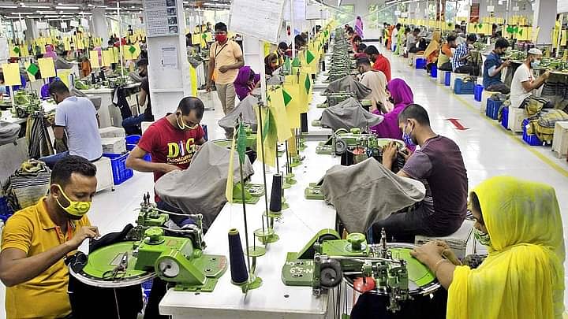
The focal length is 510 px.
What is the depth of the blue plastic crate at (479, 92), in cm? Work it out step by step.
Opposite edges: (479, 84), (476, 101)
Actual span: about 35.9 cm
Apparent span = sqrt((479 - 476)^2 + (101 - 84)^2) = 17 px
Distance = focal length * actual span / apparent span = 510 * 35.9 / 17 = 1077.0 cm
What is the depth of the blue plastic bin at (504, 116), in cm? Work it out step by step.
Opposite edges: (506, 106), (505, 129)
Actual span: about 35.9 cm
Apparent span = sqrt((506 - 505)^2 + (129 - 106)^2) = 23 px
Distance = focal length * actual span / apparent span = 510 * 35.9 / 23 = 796.0 cm
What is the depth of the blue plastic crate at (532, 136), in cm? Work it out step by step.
Opposite edges: (524, 119), (538, 145)
Actual span: about 42.9 cm
Apparent span = sqrt((538 - 524)^2 + (145 - 119)^2) = 30 px
Distance = focal length * actual span / apparent span = 510 * 42.9 / 30 = 729.3 cm
